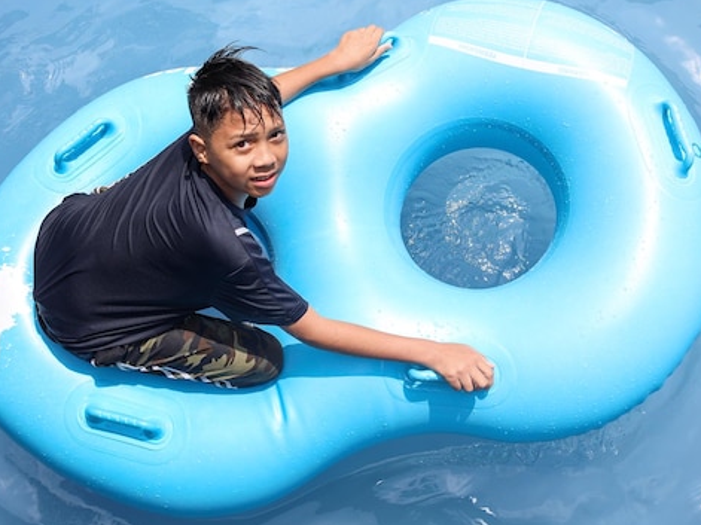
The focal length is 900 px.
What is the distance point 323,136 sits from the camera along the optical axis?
84.4 inches

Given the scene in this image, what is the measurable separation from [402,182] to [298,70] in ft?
1.23

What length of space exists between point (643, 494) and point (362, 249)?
1.11m

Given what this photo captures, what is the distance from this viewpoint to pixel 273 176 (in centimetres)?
176

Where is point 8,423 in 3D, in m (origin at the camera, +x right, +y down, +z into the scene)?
(-0.80, 0.37, 2.10)

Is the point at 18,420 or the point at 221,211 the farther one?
the point at 18,420

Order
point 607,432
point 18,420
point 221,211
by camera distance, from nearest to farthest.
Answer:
1. point 221,211
2. point 18,420
3. point 607,432

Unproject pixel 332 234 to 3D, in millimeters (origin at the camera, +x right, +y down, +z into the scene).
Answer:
(-42, -67, 2117)

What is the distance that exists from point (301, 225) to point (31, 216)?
0.66m

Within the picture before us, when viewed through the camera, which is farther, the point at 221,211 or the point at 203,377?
the point at 203,377

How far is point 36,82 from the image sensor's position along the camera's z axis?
117 inches

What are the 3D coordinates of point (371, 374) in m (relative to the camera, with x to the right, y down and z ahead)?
(0.05, 0.25, 2.03)

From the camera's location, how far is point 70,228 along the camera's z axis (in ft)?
6.10

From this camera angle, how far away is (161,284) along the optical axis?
1.83 metres

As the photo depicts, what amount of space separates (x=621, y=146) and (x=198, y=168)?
3.22ft

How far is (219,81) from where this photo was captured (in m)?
1.71

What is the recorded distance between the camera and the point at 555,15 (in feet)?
7.25

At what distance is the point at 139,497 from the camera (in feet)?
6.84

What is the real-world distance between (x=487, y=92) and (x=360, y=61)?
0.32 m

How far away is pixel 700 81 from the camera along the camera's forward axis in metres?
2.86

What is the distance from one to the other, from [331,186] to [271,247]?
264mm

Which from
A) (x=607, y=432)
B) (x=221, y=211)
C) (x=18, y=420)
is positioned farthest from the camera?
(x=607, y=432)

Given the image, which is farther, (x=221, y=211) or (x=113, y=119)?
(x=113, y=119)
